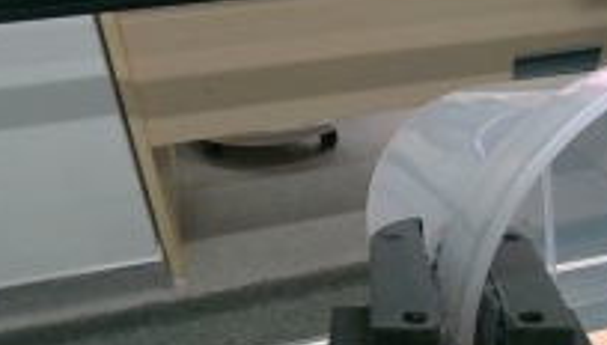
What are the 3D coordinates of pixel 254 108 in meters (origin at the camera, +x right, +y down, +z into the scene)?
(-0.091, -0.121, 1.288)

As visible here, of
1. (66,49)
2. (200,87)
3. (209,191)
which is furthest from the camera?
(209,191)

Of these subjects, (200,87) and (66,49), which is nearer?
(66,49)

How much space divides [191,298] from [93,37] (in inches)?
21.69

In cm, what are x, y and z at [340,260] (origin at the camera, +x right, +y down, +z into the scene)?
(8.6, 19.9, 143.7)

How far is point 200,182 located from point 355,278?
1.916 feet

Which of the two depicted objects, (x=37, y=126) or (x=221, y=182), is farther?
(x=221, y=182)

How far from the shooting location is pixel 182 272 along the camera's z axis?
140.4cm

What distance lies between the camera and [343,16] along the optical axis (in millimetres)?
1239

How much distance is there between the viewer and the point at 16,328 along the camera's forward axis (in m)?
1.339

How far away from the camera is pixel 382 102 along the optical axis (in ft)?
4.358

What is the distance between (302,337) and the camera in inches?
49.08

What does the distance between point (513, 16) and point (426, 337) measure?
1.339 m

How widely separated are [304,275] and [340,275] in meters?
0.078

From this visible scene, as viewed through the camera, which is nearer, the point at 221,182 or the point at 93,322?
the point at 93,322

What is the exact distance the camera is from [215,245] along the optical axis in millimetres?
1522

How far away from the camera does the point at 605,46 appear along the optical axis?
4.502ft

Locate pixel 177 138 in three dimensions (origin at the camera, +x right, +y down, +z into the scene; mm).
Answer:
(-239, -62, 1290)

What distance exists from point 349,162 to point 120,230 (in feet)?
2.290

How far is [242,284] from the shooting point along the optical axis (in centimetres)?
139.5

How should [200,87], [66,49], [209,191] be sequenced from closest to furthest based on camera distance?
[66,49], [200,87], [209,191]

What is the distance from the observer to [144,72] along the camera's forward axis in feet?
4.014

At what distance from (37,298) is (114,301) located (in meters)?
0.150
